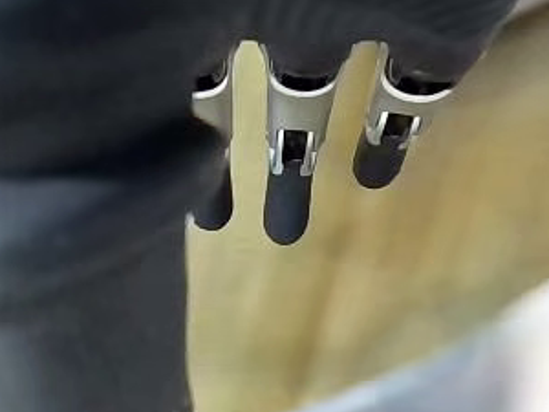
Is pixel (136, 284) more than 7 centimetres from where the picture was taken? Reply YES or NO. NO
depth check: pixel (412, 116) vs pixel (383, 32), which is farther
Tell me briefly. Pixel (412, 116) is farther.
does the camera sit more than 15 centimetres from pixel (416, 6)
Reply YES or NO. NO
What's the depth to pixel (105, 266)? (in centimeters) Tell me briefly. 4.8 centimetres.
